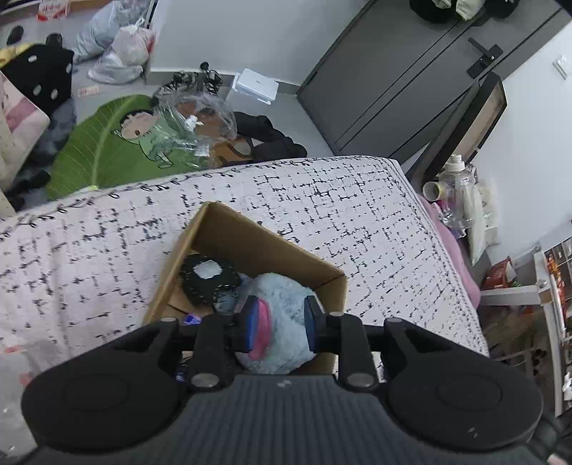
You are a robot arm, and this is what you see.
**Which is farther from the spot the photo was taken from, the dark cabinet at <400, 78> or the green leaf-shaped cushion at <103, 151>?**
The dark cabinet

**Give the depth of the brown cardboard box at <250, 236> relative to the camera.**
0.245 m

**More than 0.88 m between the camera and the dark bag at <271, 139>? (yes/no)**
Yes

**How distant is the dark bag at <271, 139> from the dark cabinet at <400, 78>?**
0.684 m

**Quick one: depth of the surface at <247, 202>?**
0.349 m

